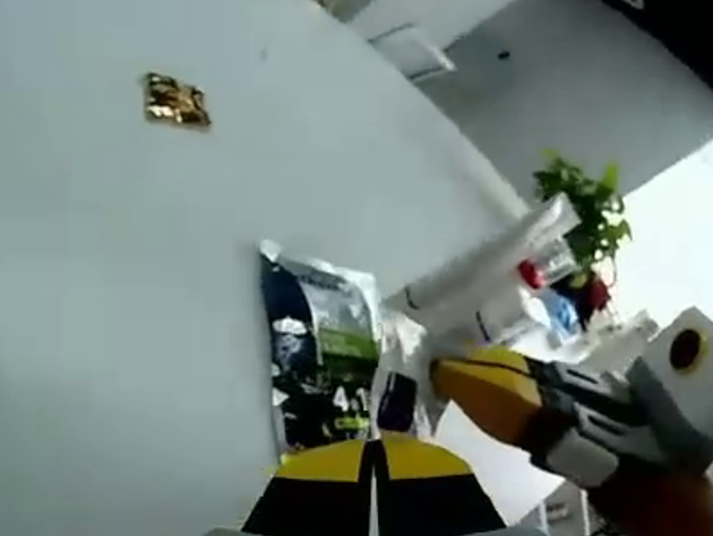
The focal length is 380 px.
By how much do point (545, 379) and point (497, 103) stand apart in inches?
121.65

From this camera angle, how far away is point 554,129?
7.799ft

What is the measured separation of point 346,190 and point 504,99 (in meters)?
2.866

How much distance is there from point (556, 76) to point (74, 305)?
3.210 meters

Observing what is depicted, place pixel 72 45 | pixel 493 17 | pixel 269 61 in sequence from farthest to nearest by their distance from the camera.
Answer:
1. pixel 493 17
2. pixel 269 61
3. pixel 72 45

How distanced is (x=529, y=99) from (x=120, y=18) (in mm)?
2964

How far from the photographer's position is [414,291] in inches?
12.50

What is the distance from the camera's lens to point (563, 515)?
3.403ft

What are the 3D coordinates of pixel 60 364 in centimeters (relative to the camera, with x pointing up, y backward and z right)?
(-4.3, -13.0, -13.6)

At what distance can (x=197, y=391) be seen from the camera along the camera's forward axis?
7.09 inches

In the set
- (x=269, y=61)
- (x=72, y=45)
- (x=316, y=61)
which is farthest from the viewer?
(x=316, y=61)

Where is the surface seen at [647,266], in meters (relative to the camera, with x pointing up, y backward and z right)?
(0.024, -1.839, 1.794)

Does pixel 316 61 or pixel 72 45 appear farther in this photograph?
pixel 316 61

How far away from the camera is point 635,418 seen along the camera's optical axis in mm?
151

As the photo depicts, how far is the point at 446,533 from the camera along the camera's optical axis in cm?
5.9

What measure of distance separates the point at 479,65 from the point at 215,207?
335.3 cm

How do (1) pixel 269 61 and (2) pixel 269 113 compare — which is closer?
(2) pixel 269 113

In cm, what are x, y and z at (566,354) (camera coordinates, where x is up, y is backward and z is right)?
(-22.3, -87.1, 55.4)

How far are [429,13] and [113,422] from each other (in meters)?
2.961

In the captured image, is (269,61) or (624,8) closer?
(269,61)

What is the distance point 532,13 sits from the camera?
2604 millimetres

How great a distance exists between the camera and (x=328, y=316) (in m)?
0.281

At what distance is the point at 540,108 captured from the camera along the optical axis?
8.104 ft
